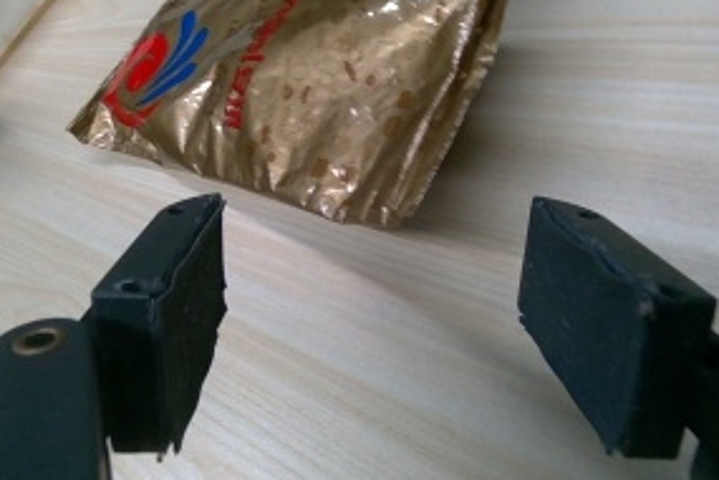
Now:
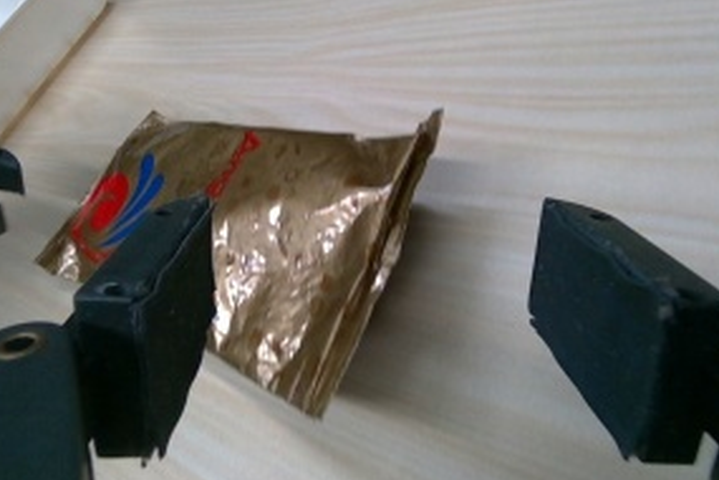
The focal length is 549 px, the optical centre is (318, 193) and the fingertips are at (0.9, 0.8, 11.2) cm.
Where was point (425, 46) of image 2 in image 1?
out of view
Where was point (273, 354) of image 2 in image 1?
[341, 181]
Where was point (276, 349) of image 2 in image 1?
[344, 176]
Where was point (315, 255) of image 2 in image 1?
[389, 73]
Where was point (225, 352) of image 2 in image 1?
[283, 188]
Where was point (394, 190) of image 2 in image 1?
out of view
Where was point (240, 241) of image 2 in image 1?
[300, 72]
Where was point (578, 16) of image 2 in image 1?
out of view
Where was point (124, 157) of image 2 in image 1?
[161, 22]
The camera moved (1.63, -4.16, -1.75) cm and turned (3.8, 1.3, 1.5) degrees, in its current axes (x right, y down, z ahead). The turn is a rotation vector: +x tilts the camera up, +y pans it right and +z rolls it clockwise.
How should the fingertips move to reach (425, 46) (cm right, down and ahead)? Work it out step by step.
Same point in image 1: out of view, so can't triangulate
Depth ≈ 24.0 cm
Right of the camera = (x - centre x) × depth / focal length = (425 - 318) × 24.0 / 549 = 4.7 cm
Down from the camera = (y - centre y) × depth / focal length = (46 - 193) × 24.0 / 549 = -6.4 cm
Offset = (right, down, depth) - fingertips = (4.7, -6.4, 24.0) - (0.9, 0.8, 11.2) = (3.8, -7.2, 12.8) cm
Would the fingertips close on that exact spot? no
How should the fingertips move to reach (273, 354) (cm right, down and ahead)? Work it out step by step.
Same point in image 1: (341, 181)
Lens distortion: small
Without the rotation = (341, 181) rotated by (-3.8, -1.3, -1.5) degrees = (329, 217)
Parallax in y = 217 - 354 = -137 px
Pixels from centre = 217 - 193 = 24 px
Depth = (focal length × move down - pixels from centre × move ahead) / parallax = (549 × (-4.16) - 24 × (-1.75)) / (-137) = (-2283.84 - (-42)) / (-137) = -2241.84 / (-137) = 16.4 cm
Right of the camera = (x - centre x) × depth / focal length = (273 - 318) × 16.4 / 549 = -1.3 cm
Down from the camera = (y - centre y) × depth / focal length = (354 - 193) × 16.4 / 549 = 4.8 cm
Offset = (right, down, depth) - fingertips = (-1.3, 4.8, 16.4) - (0.9, 0.8, 11.2) = (-2.2, 4.0, 5.2) cm
Would the fingertips close on that exact spot? no
